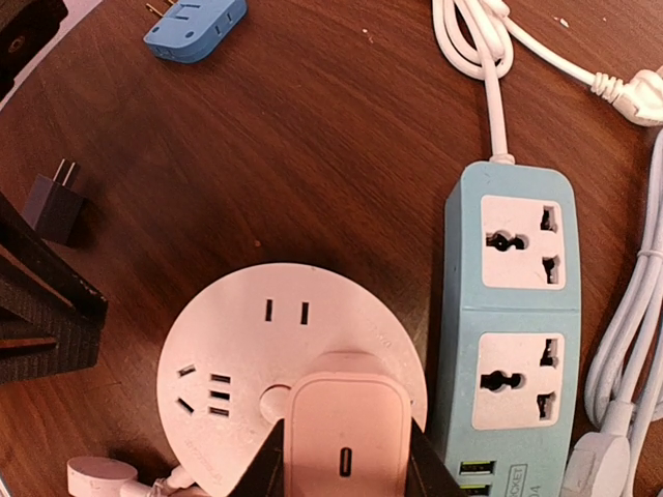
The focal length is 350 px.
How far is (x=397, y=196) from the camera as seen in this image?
15.6 centimetres

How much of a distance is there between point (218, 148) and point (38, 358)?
0.132 m

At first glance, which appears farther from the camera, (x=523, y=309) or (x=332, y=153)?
(x=332, y=153)

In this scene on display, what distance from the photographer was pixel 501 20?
0.155 meters

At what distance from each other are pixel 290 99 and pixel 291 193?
0.055 meters

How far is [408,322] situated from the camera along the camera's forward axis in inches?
5.63

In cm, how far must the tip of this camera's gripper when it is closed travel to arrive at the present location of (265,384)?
3.4

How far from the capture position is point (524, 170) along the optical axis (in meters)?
0.121

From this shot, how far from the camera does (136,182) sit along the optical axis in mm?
176

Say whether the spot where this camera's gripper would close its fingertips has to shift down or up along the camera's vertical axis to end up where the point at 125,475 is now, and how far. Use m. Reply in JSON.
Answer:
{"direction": "down", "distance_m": 0.056}

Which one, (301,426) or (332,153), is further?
(332,153)

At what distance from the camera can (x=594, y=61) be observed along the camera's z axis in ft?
0.536

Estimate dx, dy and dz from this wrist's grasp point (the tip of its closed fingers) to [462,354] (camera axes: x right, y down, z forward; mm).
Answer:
(40, -18, 17)

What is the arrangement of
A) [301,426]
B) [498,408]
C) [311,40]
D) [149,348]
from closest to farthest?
[301,426] → [498,408] → [149,348] → [311,40]

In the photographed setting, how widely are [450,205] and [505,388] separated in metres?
0.077

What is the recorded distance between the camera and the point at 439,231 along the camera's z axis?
150 millimetres

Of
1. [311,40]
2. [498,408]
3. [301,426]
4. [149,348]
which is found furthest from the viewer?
[311,40]

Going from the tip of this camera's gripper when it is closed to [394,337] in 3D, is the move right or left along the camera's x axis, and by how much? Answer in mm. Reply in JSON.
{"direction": "right", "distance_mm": 17}

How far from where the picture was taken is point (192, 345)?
119mm

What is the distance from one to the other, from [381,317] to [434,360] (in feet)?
0.139

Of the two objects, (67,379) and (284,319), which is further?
(67,379)

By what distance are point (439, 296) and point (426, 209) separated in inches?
1.54

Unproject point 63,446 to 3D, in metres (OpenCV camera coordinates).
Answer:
(-0.166, 0.122, 0.144)

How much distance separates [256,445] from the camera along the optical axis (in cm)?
10.9

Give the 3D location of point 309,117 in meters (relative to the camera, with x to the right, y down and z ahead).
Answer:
(-0.014, -0.066, 0.172)

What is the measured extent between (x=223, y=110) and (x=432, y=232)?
13.0 cm

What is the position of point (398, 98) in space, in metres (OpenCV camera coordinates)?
(0.032, -0.076, 0.169)
